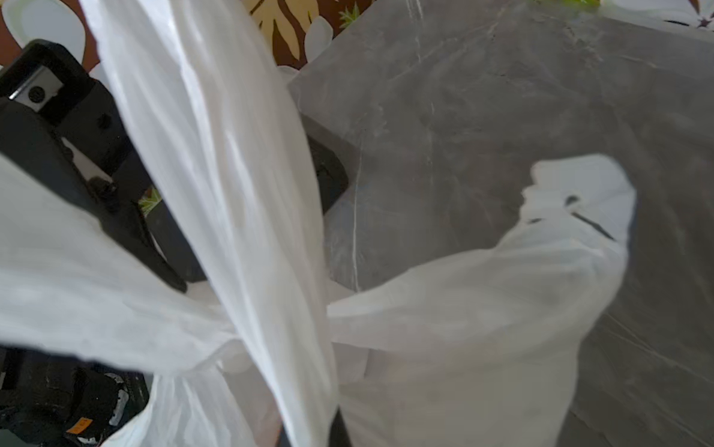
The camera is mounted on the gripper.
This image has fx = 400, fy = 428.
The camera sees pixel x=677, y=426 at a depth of 33.2 cm.
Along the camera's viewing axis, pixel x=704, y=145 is 41.7 cm out.
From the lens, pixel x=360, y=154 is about 54.9 cm away.
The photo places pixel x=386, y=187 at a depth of 51.2 cm.
